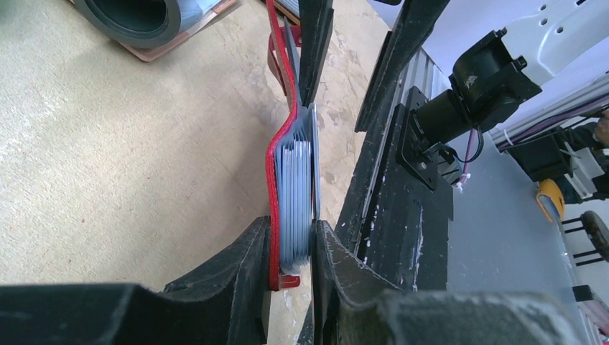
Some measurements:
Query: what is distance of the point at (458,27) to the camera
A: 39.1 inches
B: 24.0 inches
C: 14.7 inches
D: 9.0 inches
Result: B
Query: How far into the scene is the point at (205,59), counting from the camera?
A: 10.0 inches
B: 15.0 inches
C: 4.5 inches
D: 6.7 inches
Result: A
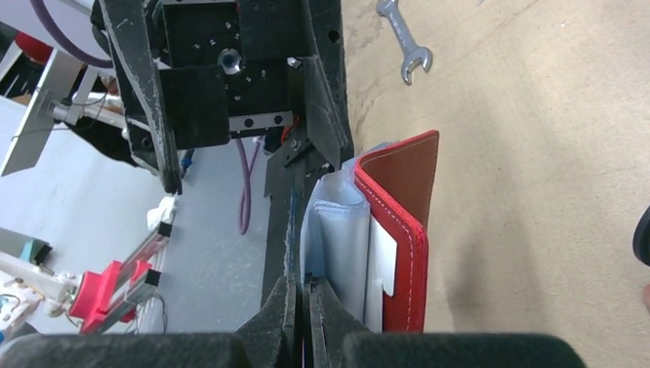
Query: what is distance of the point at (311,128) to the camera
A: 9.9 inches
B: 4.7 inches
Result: A
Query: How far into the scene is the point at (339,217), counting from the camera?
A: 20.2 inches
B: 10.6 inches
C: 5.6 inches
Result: C
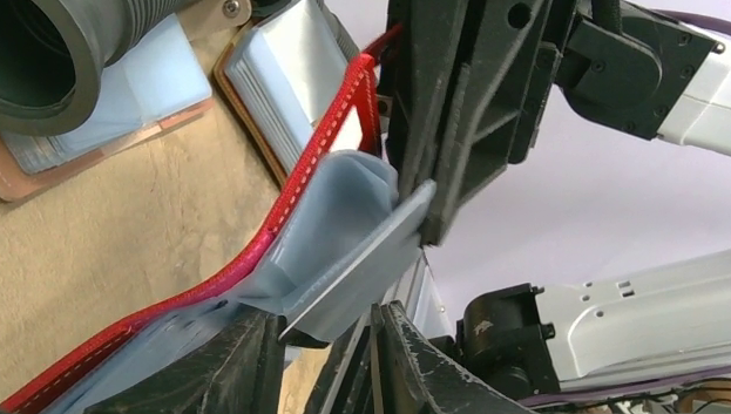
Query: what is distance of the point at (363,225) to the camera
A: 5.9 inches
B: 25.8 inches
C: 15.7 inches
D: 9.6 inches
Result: A
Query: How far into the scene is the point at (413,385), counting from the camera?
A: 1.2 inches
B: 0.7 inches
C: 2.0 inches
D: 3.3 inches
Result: D
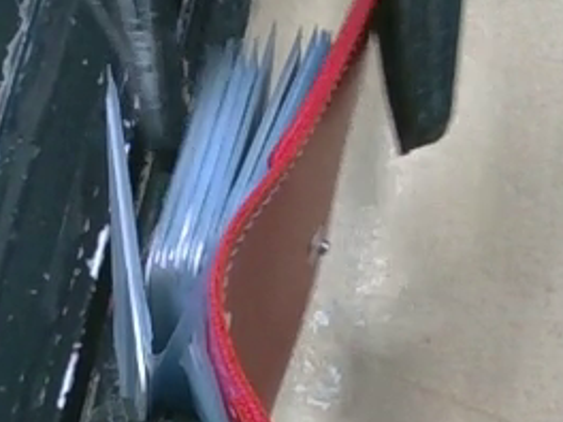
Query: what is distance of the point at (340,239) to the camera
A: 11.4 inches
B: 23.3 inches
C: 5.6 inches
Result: A
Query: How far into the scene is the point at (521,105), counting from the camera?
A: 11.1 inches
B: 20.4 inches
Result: A
